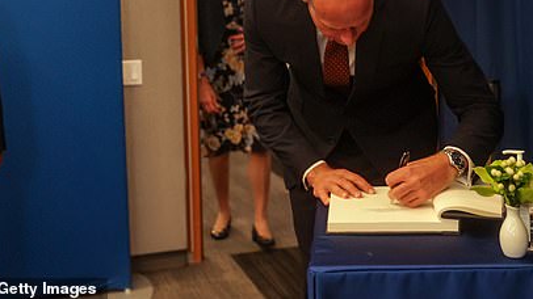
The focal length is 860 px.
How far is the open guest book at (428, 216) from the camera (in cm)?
181.2
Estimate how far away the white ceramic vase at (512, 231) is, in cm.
165.7
